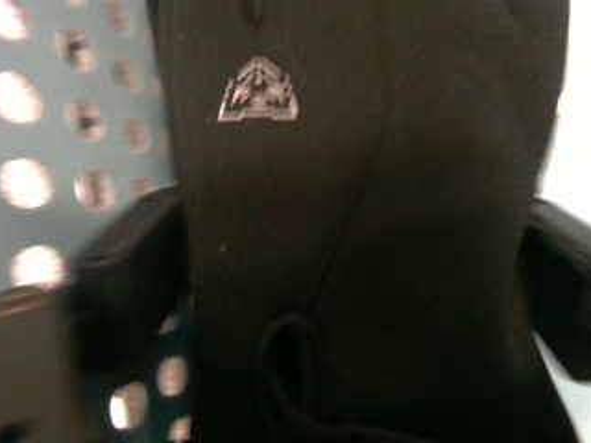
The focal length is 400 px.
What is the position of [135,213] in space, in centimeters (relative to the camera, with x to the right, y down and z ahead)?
(-3.2, -0.2, 8.3)

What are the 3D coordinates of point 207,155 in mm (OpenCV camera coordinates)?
(-19, -14, 89)

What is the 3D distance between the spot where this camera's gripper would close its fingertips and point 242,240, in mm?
30

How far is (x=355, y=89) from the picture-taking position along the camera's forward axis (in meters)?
0.09

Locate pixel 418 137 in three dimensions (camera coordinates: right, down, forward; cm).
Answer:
(2.6, -1.8, 8.4)

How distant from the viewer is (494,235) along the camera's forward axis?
8.3 cm

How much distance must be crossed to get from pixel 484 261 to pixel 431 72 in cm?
4.2

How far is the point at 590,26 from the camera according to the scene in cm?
10.5

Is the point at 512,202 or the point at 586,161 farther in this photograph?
the point at 586,161

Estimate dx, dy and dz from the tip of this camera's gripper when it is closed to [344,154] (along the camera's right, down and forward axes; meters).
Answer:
(0.001, -0.010, -0.022)

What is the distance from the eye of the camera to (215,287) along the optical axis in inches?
3.50

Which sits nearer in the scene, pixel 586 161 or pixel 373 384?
pixel 373 384

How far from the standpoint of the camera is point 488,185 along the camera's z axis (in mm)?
83

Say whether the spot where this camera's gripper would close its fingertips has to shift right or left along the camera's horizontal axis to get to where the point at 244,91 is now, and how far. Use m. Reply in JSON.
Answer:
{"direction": "left", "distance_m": 0.021}

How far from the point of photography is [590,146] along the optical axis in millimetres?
106

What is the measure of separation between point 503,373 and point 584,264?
0.100ft

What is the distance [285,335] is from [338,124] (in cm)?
4.7

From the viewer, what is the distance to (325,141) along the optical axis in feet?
0.28

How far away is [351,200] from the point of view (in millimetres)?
86

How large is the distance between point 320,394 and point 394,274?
30mm

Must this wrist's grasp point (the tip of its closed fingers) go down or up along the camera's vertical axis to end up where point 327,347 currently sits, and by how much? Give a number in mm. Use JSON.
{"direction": "down", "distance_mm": 32}

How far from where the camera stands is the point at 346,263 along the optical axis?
3.41 inches

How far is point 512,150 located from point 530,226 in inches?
0.66

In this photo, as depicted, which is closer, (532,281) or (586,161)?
(532,281)
